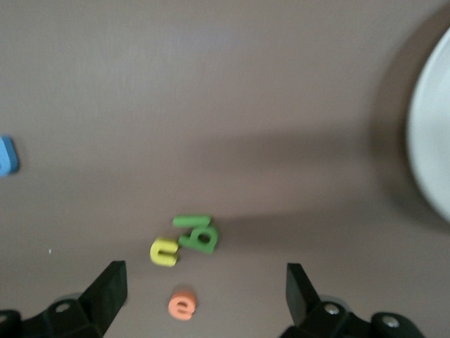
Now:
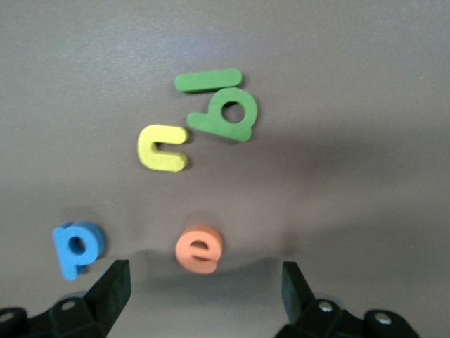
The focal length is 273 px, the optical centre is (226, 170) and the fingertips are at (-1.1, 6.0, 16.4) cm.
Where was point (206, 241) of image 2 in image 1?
[186, 302]
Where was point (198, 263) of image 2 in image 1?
[181, 314]
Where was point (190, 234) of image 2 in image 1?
[176, 298]
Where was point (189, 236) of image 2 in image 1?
[176, 299]
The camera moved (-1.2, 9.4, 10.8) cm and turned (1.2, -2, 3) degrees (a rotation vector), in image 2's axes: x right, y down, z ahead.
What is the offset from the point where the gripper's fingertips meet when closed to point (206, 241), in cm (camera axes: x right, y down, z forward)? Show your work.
In image 1: (186, 302)
Lens distortion: small
Corrected for the turn = (186, 302) rotated by (-1.2, 2, -3) degrees = (202, 310)
Parallax in y = 310 - 241 = 69 px
Pixels from centre = 310 - 170 = 140 px
Depth = (focal length · move down - pixels from centre · move ahead) / parallax = (273 · 9.4 - 140 · 10.8) / 69 = (2566.2 - 1512) / 69 = 1054.2 / 69 = 15.3 cm
Right of the camera = (x - centre x) · depth / focal length = (206 - 226) · 15.3 / 273 = -1.1 cm
Down from the camera = (y - centre y) · depth / focal length = (241 - 170) · 15.3 / 273 = 4.0 cm
Offset = (right, down, depth) - fingertips = (-1.1, 4.0, 15.3) - (-1.1, 6.0, 16.4) = (0.0, -2.0, -1.1) cm
Would closing now pinch that exact spot? no
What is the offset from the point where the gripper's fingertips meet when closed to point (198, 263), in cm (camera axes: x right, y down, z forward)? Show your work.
In image 1: (181, 314)
Lens distortion: small
Corrected for the turn = (181, 314) rotated by (-1.2, 2, -3) degrees = (198, 323)
Parallax in y = 323 - 263 = 60 px
Pixels from centre = 323 - 170 = 153 px
Depth = (focal length · move down - pixels from centre · move ahead) / parallax = (273 · 9.4 - 153 · 10.8) / 60 = (2566.2 - 1652.4) / 60 = 913.8 / 60 = 15.2 cm
Right of the camera = (x - centre x) · depth / focal length = (198 - 226) · 15.2 / 273 = -1.6 cm
Down from the camera = (y - centre y) · depth / focal length = (263 - 170) · 15.2 / 273 = 5.2 cm
Offset = (right, down, depth) - fingertips = (-1.6, 5.2, 15.2) - (-1.1, 6.0, 16.4) = (-0.5, -0.8, -1.2) cm
Would closing now pinch that exact spot? yes
